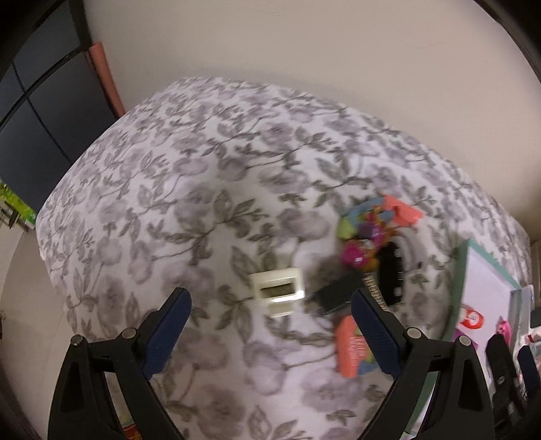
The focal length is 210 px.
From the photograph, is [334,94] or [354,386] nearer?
[354,386]

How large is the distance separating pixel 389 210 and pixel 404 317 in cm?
14.3

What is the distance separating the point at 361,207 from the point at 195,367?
0.926 ft

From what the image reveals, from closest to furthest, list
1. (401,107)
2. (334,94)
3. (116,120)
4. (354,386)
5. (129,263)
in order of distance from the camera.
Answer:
(354,386)
(129,263)
(401,107)
(334,94)
(116,120)

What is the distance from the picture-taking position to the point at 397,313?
0.204 meters

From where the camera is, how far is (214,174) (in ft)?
1.004

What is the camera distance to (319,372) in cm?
18.2

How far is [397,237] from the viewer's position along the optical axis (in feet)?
0.703

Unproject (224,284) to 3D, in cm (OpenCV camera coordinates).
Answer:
(-5.1, 5.9, 23.0)

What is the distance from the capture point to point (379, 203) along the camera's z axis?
25.2cm

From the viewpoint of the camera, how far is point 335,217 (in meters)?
0.264

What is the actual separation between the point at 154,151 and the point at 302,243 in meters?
0.335

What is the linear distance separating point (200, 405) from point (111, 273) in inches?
8.53

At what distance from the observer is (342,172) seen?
0.984 ft

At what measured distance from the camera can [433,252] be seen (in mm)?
234

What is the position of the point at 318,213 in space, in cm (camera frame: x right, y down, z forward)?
(6.5, -2.5, 26.8)

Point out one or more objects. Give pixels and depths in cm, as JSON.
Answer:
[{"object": "cream block", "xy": [277, 293], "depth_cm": 20.6}, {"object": "pink-orange toy", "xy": [358, 256], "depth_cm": 20.5}, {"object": "black toy car", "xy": [392, 272], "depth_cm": 20.1}, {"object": "black box", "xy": [335, 293], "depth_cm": 18.7}]

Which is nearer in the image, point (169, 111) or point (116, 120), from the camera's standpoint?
point (169, 111)
